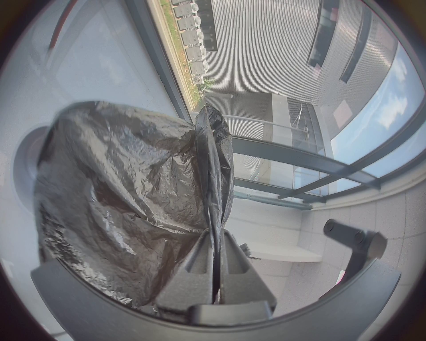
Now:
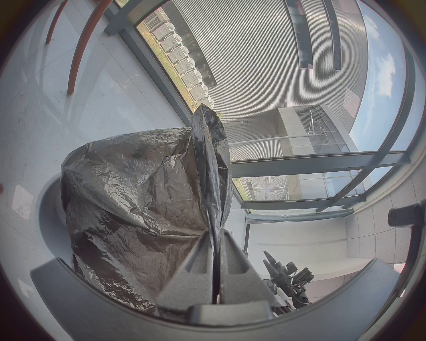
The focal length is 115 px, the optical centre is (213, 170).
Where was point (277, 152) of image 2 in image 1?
[258, 134]
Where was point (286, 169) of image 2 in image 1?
[260, 153]
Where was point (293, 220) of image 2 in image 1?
[257, 201]
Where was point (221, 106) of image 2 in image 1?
[215, 73]
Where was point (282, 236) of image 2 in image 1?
[243, 212]
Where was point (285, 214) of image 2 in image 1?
[251, 194]
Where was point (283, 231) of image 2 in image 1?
[245, 209]
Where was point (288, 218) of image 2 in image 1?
[253, 198]
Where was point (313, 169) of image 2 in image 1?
[286, 162]
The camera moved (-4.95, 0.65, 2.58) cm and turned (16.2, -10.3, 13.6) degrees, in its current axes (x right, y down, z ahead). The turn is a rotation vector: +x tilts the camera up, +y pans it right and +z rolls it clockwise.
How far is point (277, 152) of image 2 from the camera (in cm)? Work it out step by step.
In image 1: (258, 134)
Lens distortion: too large to triangulate
Estimated depth ≈ 103.3 cm
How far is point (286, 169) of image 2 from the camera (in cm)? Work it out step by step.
In image 1: (260, 153)
Lens distortion: too large to triangulate
Estimated depth ≈ 99.1 cm
